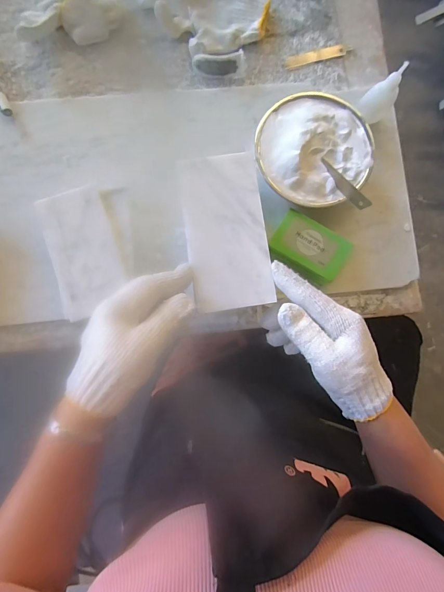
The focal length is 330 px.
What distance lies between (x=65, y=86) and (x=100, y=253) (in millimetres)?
270

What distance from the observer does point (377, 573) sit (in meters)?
0.220

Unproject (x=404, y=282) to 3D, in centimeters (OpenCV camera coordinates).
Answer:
(25.6, -1.9, 45.9)

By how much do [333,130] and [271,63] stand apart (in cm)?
15.5

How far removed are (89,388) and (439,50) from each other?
181.0cm

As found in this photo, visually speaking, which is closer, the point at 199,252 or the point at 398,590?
the point at 398,590

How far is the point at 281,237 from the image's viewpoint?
428 mm

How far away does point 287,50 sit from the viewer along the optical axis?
1.557 feet

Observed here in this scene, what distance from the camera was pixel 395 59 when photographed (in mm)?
1502

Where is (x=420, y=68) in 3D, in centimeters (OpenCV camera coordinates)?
(85.9, -98.2, 141.1)

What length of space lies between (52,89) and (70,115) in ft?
0.202

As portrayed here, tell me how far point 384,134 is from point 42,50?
50.2cm

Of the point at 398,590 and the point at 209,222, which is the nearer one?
the point at 398,590

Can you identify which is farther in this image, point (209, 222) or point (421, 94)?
point (421, 94)

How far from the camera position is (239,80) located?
468mm

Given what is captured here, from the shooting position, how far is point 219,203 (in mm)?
321

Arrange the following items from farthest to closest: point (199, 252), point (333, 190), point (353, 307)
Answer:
1. point (353, 307)
2. point (333, 190)
3. point (199, 252)

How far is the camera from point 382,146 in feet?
1.517

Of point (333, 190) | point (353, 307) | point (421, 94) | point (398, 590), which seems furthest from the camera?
point (421, 94)

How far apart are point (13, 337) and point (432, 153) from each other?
5.562 ft

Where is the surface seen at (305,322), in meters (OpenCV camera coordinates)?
(0.076, 0.024, 0.296)

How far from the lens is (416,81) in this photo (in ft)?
4.603

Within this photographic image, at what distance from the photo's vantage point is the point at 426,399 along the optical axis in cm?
140.1
